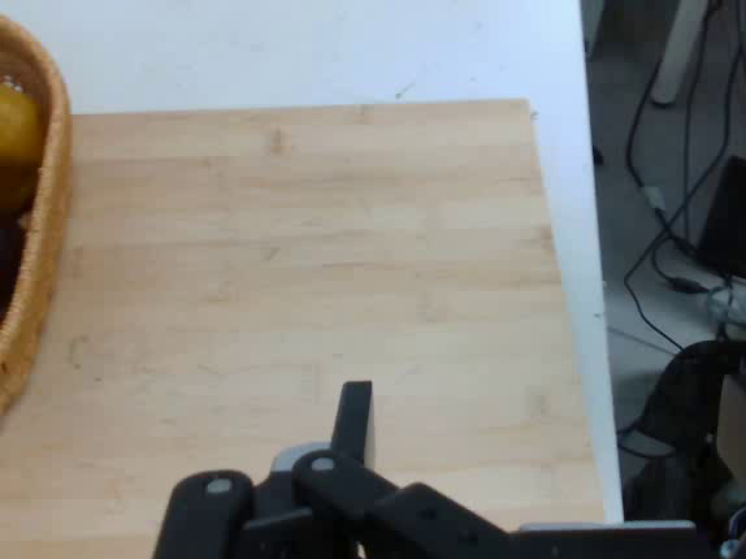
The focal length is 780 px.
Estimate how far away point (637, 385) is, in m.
1.200
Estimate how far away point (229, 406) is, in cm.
46.9
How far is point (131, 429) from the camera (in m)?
0.459
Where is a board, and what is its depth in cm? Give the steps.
Pixel: (313, 260)
Edge pixels: (32, 371), (574, 353)
Span in the image = √((574 - 32)² + (371 - 353)²) = 542 px
Physical span ≈ 33.0 cm
Depth = focal length × physical span / span in the image = 780 × 33.0 / 542 = 47.5 cm
